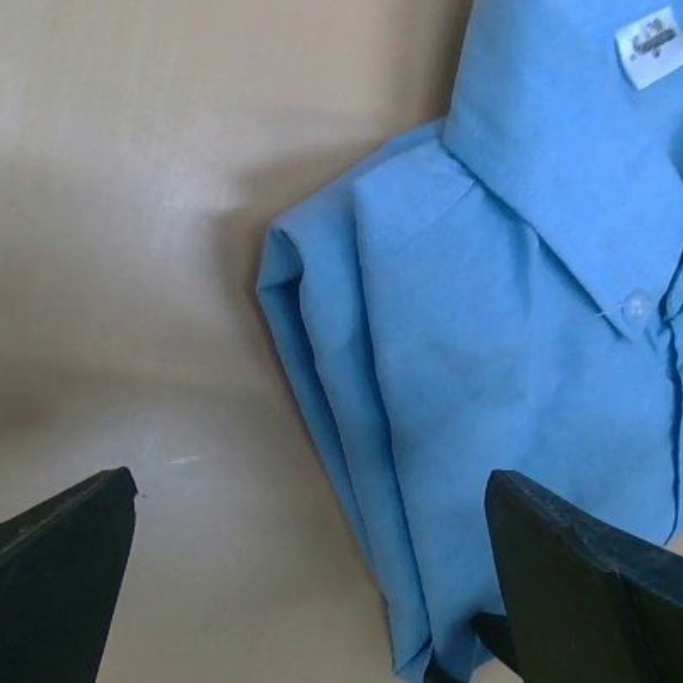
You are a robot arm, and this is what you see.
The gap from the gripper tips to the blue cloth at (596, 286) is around 12.5 cm.
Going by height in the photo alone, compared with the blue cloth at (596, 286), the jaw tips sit lower.
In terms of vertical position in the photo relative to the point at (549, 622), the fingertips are further up.
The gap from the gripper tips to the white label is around 17.7 cm.
